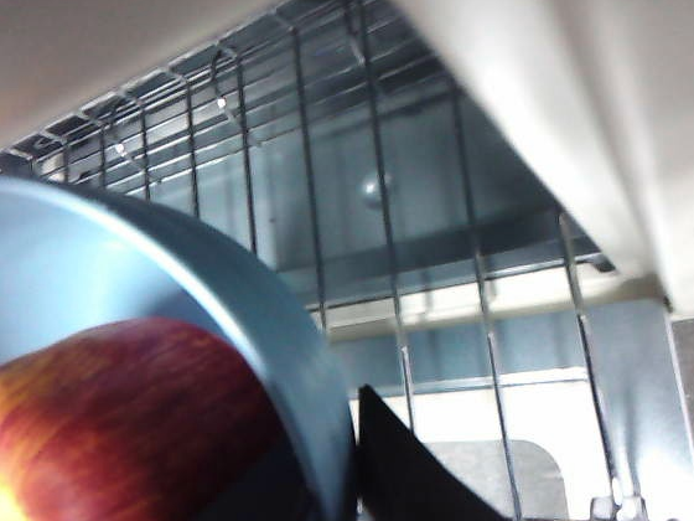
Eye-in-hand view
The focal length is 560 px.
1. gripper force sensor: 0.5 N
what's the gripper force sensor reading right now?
it's reading 0.5 N.
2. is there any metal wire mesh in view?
yes, there is
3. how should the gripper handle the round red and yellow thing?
grip it gently around its sides so it doesn't get bruised.
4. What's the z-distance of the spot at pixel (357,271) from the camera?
approximately 240 mm
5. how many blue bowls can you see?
there's one blue bowl.
